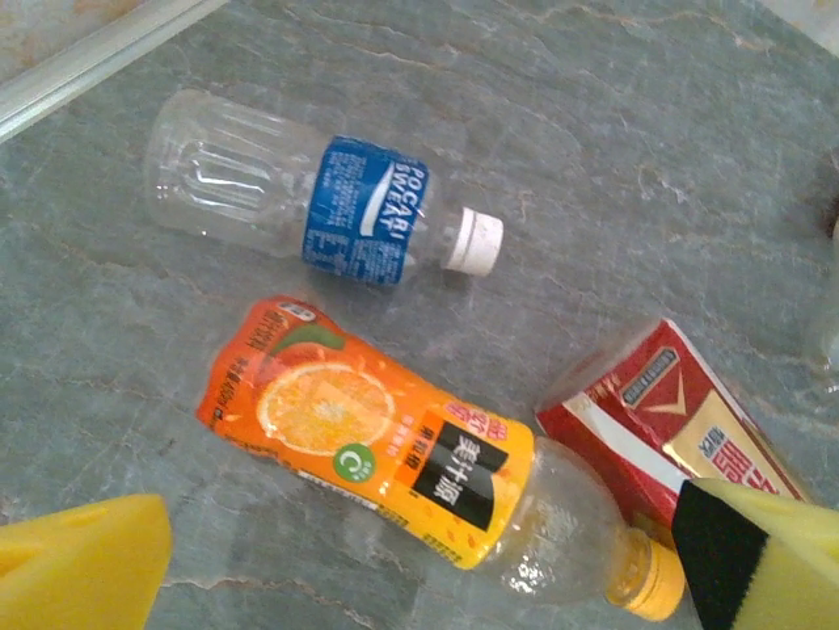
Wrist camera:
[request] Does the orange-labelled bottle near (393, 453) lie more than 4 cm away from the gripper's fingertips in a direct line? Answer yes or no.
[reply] Yes
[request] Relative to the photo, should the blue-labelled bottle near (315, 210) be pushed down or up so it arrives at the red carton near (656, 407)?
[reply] Down
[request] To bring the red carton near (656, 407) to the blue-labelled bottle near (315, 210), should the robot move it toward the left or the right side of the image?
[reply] Left
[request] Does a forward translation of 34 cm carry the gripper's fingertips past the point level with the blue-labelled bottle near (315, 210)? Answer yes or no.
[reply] Yes
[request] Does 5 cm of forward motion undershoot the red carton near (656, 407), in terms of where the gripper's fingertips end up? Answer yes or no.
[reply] Yes
